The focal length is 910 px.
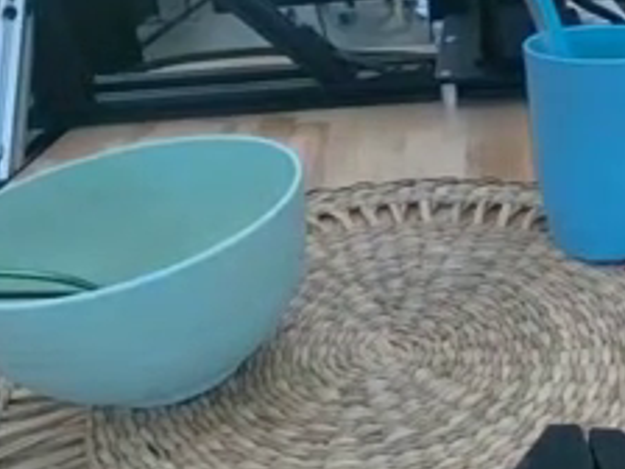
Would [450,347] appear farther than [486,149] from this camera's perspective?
No

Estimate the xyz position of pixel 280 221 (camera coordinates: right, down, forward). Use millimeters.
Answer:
(-10, -4, 352)

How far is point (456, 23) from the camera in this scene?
0.726 metres

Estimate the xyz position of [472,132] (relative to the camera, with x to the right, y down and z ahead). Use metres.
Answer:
(0.118, -0.074, 0.655)

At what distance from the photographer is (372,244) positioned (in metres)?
0.498

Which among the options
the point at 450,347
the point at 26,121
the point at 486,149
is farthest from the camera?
the point at 26,121

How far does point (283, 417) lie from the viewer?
0.368 meters

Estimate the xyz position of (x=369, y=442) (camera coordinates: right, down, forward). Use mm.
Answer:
(22, 79, 342)

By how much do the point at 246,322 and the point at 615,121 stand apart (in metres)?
0.187

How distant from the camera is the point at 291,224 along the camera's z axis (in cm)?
35.9

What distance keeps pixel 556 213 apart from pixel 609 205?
31 mm

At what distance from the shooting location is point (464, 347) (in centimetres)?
38.9

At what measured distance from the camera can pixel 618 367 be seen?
356mm

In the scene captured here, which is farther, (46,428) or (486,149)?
(486,149)

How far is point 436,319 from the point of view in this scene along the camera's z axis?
415 millimetres

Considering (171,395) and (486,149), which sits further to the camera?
(486,149)

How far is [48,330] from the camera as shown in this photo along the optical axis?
326 mm

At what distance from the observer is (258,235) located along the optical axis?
0.341 m

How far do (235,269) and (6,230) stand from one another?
0.135 meters

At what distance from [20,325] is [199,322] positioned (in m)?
0.057

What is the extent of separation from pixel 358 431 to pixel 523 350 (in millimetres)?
82

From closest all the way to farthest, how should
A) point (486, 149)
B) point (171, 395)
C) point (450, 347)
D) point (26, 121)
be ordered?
point (171, 395) < point (450, 347) < point (486, 149) < point (26, 121)
